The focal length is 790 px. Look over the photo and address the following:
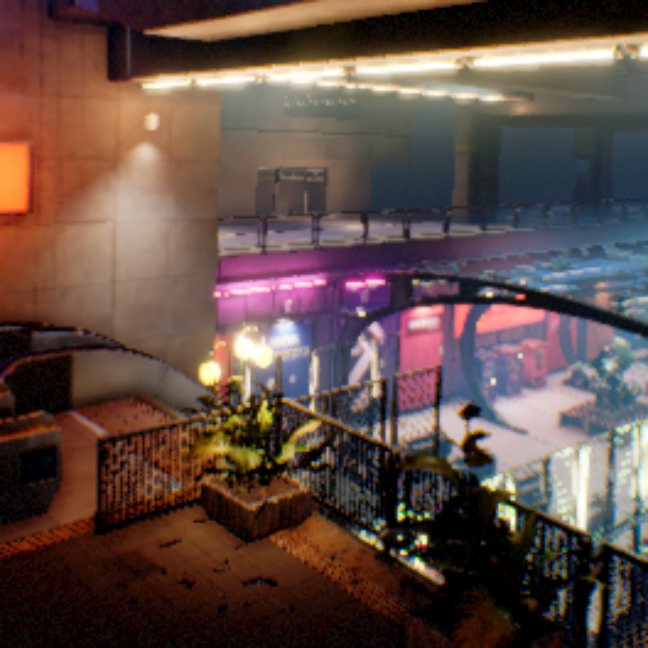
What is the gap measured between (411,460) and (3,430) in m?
5.53

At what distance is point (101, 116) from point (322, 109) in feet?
126

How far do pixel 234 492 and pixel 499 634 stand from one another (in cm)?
423

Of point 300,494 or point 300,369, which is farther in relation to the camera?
point 300,369

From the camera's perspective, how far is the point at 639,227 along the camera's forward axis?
44458mm

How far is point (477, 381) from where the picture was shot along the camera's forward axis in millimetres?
33787

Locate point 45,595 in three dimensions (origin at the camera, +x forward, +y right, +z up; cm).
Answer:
(896, -299, -280)

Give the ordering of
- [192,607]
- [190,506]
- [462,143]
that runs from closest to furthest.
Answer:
[192,607] < [190,506] < [462,143]

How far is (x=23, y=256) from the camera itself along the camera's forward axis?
17.6 metres

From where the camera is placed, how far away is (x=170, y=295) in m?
20.4

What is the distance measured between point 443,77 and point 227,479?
23931 millimetres

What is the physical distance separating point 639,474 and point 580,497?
2508 mm

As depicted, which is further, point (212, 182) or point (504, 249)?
point (504, 249)

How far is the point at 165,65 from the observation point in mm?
15830

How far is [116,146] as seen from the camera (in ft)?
60.5

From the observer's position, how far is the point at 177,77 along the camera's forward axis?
15.9 metres

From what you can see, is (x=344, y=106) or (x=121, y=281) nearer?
(x=121, y=281)

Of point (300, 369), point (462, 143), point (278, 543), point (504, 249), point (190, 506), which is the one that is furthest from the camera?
point (462, 143)

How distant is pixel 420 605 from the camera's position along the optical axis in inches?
329

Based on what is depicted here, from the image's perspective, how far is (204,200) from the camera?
20435 mm

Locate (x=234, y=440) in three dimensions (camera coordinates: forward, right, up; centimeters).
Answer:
(1062, -119, -143)

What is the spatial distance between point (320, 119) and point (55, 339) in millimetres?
41463

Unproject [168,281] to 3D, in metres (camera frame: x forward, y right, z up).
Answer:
(20.23, -4.04, 1.19)
